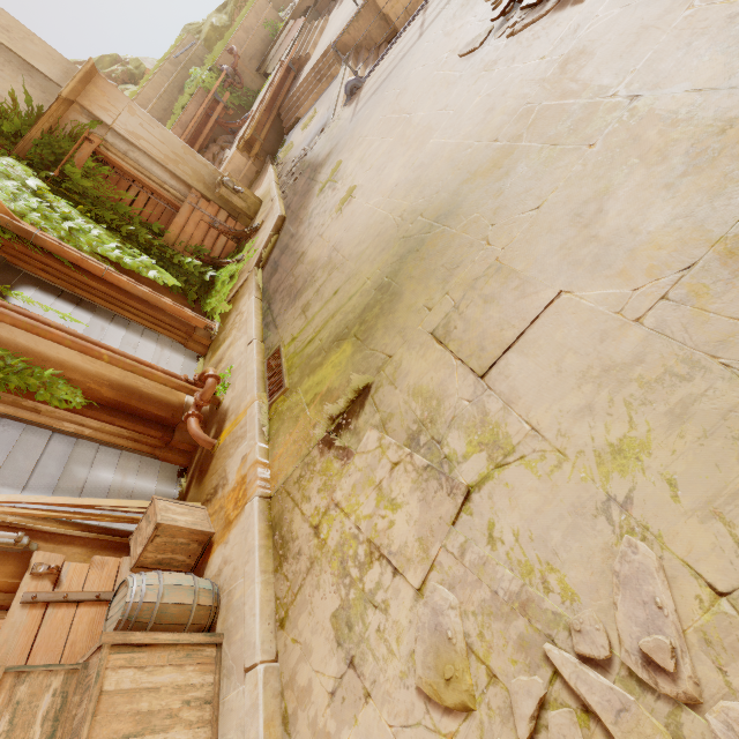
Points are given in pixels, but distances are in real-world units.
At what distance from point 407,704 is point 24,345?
5.89 m

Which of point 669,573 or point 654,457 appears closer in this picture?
point 669,573

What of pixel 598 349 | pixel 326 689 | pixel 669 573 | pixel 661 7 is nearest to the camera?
pixel 669 573

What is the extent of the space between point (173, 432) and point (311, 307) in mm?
2935

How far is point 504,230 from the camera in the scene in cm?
333

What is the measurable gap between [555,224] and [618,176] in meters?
0.49

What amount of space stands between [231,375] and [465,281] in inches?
174

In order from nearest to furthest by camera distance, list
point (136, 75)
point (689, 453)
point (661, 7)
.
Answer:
point (689, 453) → point (661, 7) → point (136, 75)

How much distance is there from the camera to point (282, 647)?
304 centimetres

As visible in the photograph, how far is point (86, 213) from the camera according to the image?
7883 mm

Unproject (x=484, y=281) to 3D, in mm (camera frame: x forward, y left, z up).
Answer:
(3213, -999, 768)

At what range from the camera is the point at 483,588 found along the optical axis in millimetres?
2145

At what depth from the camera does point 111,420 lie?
5281 millimetres

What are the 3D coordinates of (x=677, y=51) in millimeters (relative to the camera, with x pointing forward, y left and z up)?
(2834, -2360, 2440)

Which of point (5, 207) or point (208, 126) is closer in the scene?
point (5, 207)

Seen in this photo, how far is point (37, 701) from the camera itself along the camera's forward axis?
8.40 feet

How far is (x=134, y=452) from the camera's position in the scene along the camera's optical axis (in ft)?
17.8

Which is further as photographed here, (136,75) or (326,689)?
(136,75)

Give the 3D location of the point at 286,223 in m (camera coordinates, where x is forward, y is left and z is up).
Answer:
(8.59, 1.92, 3.39)

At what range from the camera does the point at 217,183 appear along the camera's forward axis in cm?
994

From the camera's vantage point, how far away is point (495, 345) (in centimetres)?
283

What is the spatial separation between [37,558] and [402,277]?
15.4 feet

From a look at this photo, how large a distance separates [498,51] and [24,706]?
8013 mm
